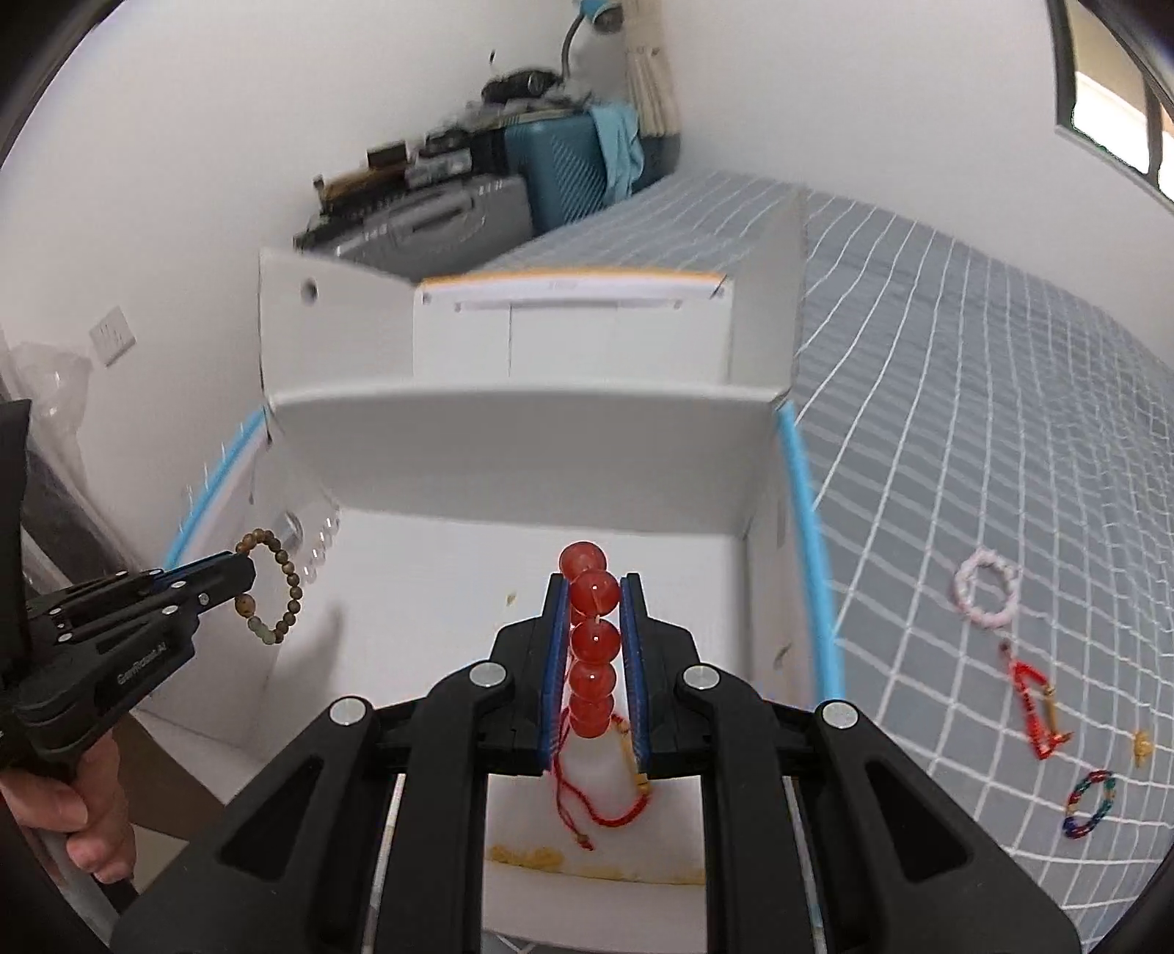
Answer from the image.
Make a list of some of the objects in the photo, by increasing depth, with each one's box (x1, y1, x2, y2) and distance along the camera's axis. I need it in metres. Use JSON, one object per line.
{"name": "white cardboard box", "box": [145, 195, 831, 952], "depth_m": 0.257}
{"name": "gray suitcase", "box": [313, 175, 533, 282], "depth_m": 0.716}
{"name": "blue suitcase", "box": [496, 113, 607, 235], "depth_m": 0.792}
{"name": "light blue cloth", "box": [588, 102, 645, 205], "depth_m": 0.824}

